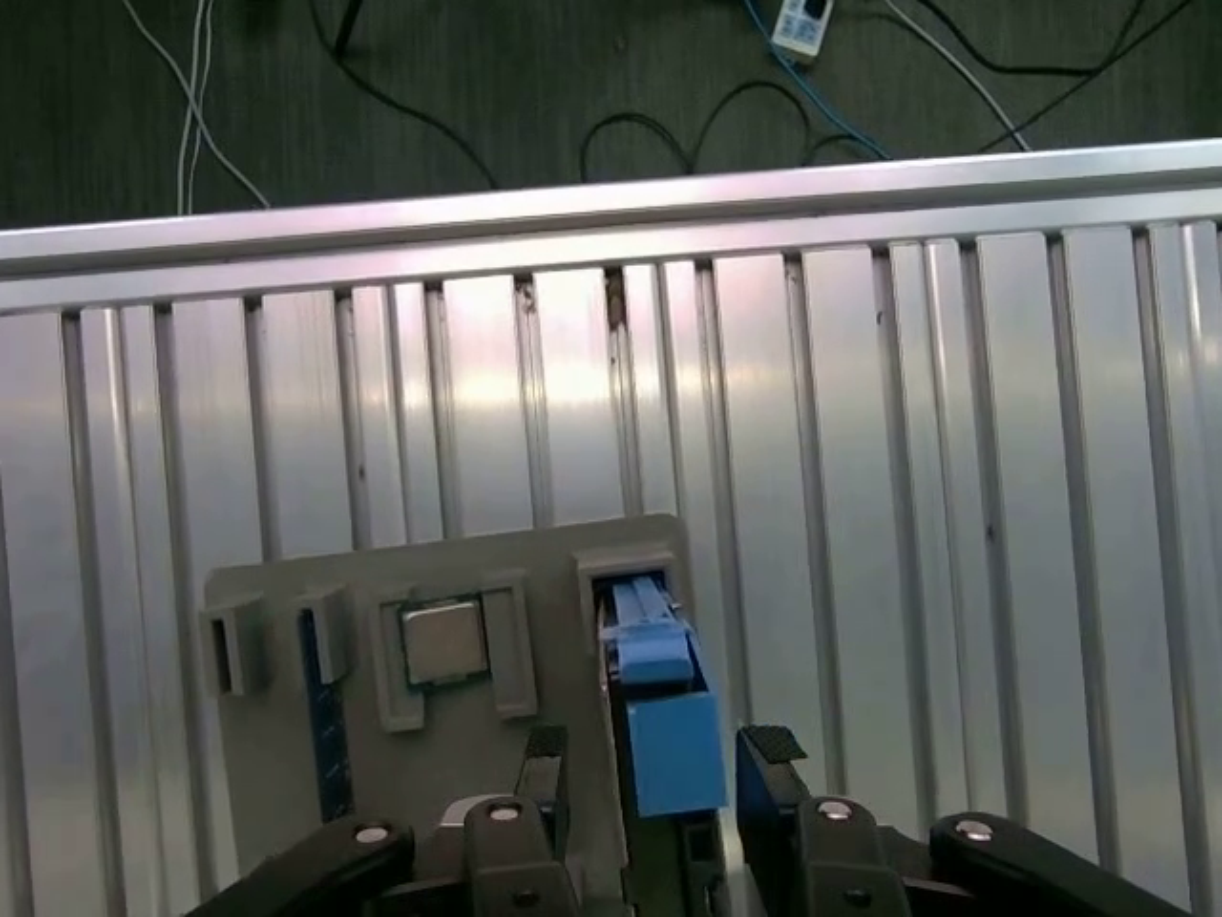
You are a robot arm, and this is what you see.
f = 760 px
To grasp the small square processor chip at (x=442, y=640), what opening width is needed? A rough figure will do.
3 cm
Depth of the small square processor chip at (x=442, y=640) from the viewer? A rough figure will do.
It's roughly 31 cm from the lens.
